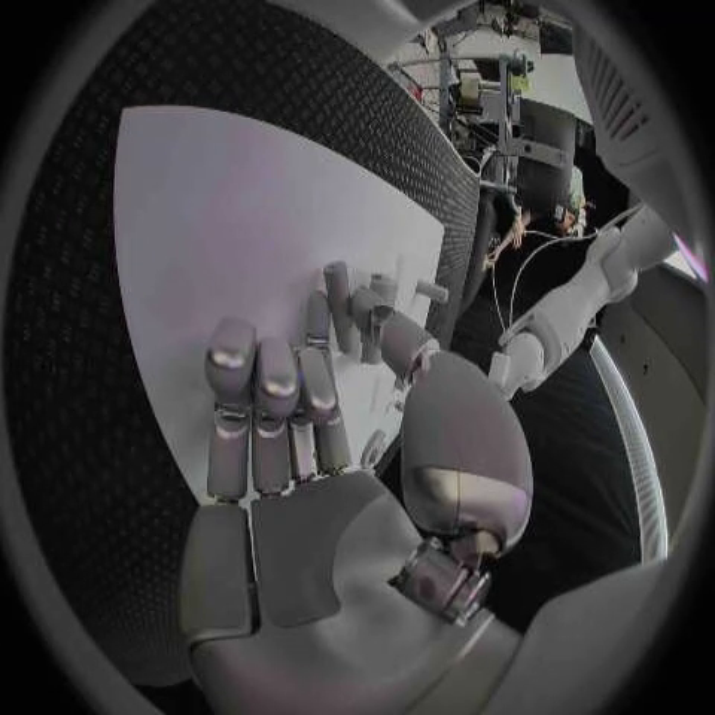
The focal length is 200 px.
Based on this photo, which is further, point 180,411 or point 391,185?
point 391,185

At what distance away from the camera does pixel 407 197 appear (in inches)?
7.44

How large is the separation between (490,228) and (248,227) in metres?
1.56

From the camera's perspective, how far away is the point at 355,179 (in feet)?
0.43

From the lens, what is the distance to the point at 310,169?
101mm

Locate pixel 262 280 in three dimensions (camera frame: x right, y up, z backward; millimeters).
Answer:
(-50, 34, -103)

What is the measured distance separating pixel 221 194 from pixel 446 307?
0.48m

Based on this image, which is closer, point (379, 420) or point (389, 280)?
point (389, 280)

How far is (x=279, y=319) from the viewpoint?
0.395ft

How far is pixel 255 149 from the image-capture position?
0.243 ft

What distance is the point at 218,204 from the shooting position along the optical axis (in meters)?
0.07

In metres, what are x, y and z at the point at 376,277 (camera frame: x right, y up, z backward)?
(0.019, 0.051, -0.157)

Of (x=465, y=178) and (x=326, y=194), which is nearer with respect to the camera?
(x=326, y=194)

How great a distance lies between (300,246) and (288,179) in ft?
0.11

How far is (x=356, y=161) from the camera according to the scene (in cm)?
12.6

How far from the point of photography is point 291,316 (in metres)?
0.13

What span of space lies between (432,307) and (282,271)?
32.4 cm

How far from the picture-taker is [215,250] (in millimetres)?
78

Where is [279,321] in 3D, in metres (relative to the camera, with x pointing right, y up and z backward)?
(-0.046, 0.018, -0.120)

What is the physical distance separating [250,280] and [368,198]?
11.0 cm

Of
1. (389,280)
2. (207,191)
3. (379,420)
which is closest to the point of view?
(207,191)

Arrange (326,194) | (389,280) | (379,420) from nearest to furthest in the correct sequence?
(326,194) < (389,280) < (379,420)

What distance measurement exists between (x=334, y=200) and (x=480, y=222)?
4.814ft
